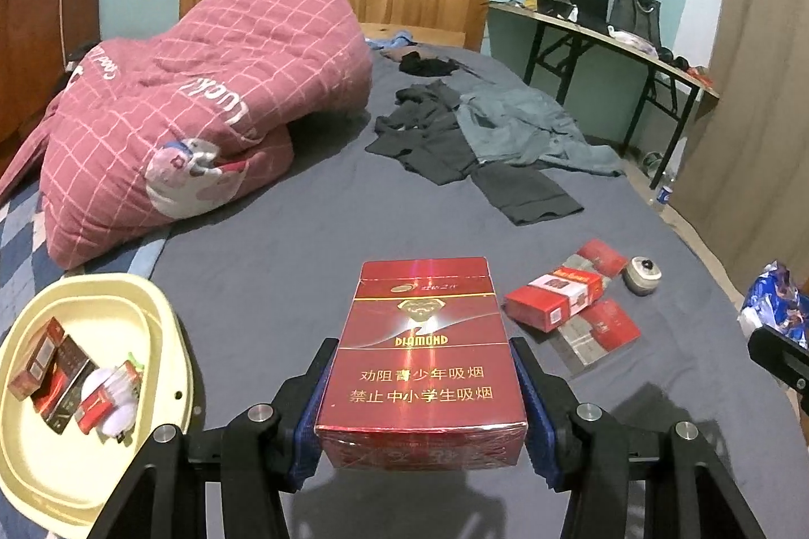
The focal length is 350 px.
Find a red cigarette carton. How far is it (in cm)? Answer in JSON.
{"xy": [420, 391], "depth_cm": 9.1}
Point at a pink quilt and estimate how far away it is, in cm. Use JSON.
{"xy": [163, 128], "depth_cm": 28.5}
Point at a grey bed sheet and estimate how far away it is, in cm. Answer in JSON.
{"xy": [257, 278], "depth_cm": 33.6}
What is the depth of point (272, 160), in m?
0.431
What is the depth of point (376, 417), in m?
0.083
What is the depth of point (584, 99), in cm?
172.3
